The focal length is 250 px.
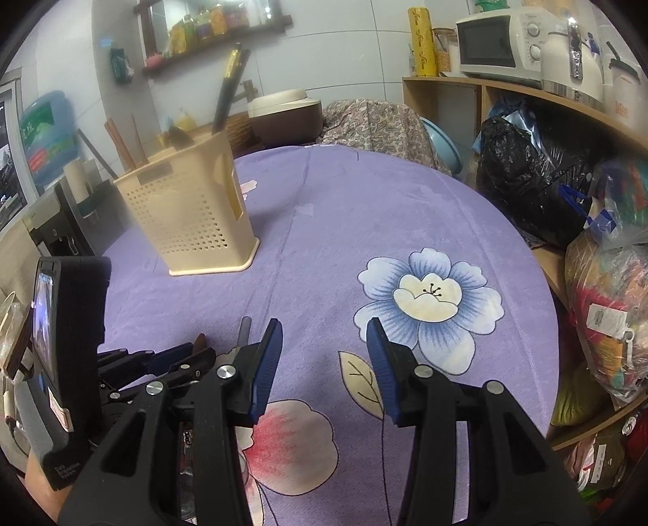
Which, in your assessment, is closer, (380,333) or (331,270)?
(380,333)

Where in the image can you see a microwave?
(498, 41)

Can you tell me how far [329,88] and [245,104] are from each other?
16.12 inches

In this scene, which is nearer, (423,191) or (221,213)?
(221,213)

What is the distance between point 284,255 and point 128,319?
0.753 feet

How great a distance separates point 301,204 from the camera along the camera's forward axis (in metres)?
0.377

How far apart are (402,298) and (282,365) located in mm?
121

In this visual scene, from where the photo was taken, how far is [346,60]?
899 mm

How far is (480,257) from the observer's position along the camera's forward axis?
0.770 feet

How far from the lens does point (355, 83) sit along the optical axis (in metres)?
0.984

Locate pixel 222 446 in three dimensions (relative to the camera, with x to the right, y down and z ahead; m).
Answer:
(-0.025, 0.046, 0.045)

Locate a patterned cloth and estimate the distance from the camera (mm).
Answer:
[377,126], 709 mm

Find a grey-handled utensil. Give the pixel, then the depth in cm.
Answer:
[244, 330], 21.7 cm

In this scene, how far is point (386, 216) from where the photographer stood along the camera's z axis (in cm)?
31.7

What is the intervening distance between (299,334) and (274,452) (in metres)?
0.103

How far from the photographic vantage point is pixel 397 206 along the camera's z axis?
0.332 metres

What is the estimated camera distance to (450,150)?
872 mm

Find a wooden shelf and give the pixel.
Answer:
[506, 87]

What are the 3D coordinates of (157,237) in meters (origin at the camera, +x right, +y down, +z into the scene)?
(-0.206, -0.030, 0.258)

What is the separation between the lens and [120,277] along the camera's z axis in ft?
1.048

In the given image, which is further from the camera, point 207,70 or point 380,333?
point 207,70
